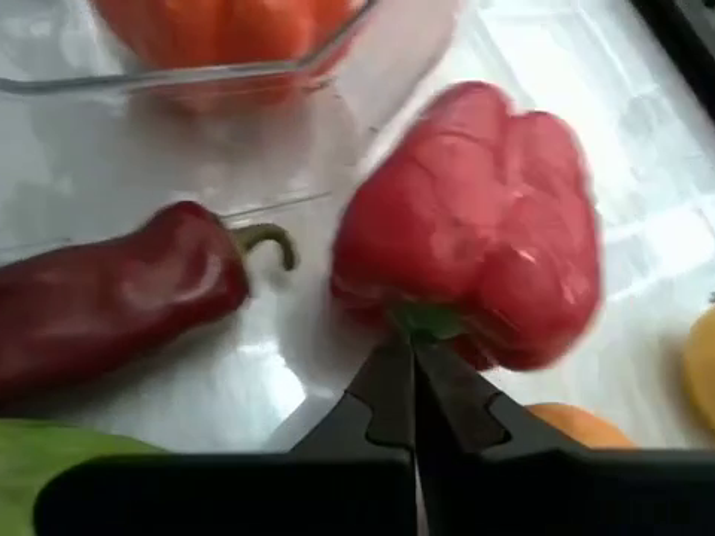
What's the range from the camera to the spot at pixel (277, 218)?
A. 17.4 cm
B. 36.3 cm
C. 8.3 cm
A
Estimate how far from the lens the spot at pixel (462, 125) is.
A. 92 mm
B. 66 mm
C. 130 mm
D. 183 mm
C
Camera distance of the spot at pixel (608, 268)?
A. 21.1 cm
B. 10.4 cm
A
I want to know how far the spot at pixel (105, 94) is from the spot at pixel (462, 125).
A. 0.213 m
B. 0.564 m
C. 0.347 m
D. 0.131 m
D
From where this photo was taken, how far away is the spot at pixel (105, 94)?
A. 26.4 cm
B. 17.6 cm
B
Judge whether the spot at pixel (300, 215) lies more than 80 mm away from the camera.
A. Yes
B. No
A
